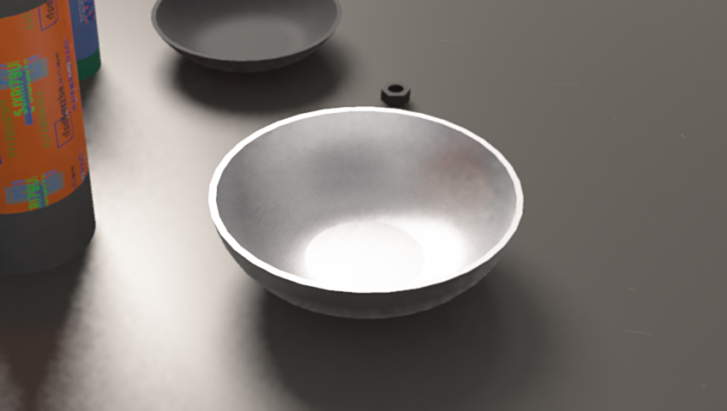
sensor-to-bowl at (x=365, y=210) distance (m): 0.769
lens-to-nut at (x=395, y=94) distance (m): 0.859
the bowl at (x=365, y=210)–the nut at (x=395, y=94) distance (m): 0.117
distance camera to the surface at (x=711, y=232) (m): 0.765
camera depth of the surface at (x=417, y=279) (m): 0.722
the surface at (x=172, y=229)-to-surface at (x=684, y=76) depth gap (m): 0.138
